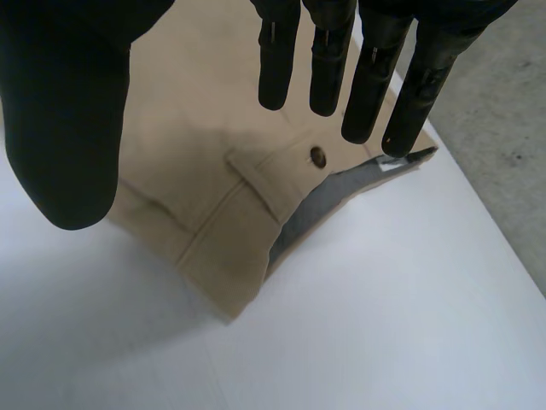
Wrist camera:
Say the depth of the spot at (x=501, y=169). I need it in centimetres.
I'd estimate 52.3 cm.
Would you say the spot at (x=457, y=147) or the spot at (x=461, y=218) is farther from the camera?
The more distant is the spot at (x=457, y=147).
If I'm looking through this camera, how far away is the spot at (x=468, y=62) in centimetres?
It's roughly 54.2 cm from the lens.
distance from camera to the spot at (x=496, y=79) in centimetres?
The spot at (x=496, y=79) sits about 51.7 cm away.
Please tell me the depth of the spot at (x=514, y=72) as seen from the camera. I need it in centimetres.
The depth is 50.0 cm.
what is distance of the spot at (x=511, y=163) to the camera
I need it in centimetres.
Close to 51.3 cm.
